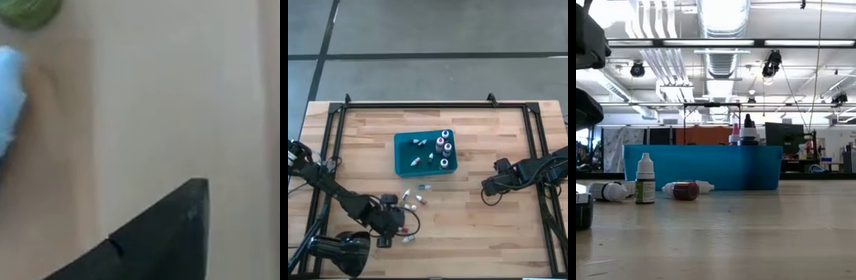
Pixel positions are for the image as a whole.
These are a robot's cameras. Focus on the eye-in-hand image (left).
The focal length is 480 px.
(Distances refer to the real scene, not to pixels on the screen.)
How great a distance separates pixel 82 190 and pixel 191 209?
0.052 metres

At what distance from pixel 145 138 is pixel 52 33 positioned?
0.127 ft

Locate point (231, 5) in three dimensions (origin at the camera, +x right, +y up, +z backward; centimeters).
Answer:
(2.5, 3.8, -13.0)

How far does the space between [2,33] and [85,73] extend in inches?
1.00

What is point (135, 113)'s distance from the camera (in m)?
0.133

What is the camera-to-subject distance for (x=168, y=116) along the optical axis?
13.1 centimetres

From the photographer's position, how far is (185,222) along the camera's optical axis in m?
0.082

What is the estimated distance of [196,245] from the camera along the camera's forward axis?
89 millimetres

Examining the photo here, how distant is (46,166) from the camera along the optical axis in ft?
0.444

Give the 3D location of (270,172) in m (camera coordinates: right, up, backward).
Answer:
(0.035, -0.009, -0.125)

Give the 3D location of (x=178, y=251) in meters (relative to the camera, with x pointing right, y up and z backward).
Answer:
(0.006, -0.017, -0.075)

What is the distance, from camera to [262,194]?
125 millimetres

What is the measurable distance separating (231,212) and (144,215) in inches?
1.84

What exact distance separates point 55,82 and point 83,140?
18 mm

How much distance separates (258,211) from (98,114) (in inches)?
1.96

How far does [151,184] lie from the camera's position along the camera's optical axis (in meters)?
0.130

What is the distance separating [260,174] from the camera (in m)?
0.125

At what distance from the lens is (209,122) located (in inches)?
5.07
